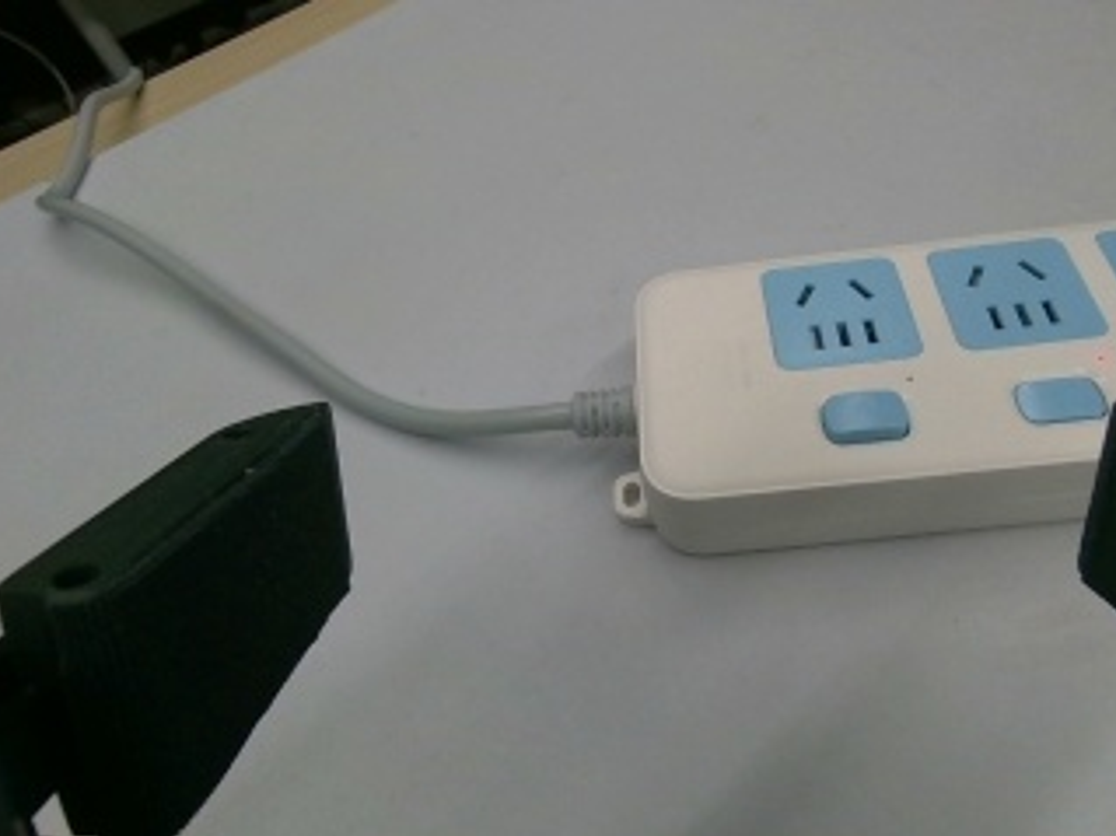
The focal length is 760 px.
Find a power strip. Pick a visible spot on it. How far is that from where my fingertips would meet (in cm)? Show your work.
Where the fingertips would meet: at (725, 433), depth ≈ 11.2 cm
Power strip: at (883, 386), depth ≈ 17.2 cm
Forward = object depth − fingertip depth = 17.2 − 11.2 = 6.0 cm
Right of the fingertips ≈ 4.1 cm
Down from the fingertips ≈ -1.0 cm
Distance = √(forward² + right² + down²) = √(6.0² + 4.1² + (-1.0)²) = 7.3 cm
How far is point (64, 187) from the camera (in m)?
0.31
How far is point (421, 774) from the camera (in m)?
0.16
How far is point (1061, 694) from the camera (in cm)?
15.6
